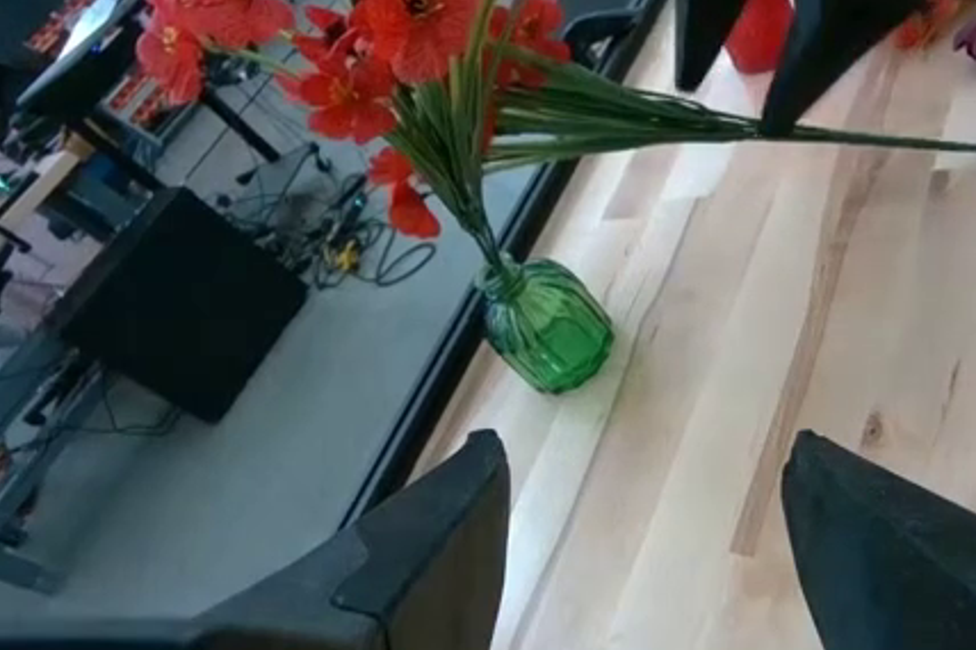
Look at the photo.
The fingertips would draw level with the red flower near (x=416, y=10) after a forward move of 6.5 inches.
The green vase near (x=546, y=327) lies roughly 11.9 inches from the fingertips.
For alignment with the red flower near (x=416, y=10), the direction of travel is left.
In the end effector frame, the vertical misalignment between the approach axis and the red flower near (x=416, y=10) is 2.9 inches up.
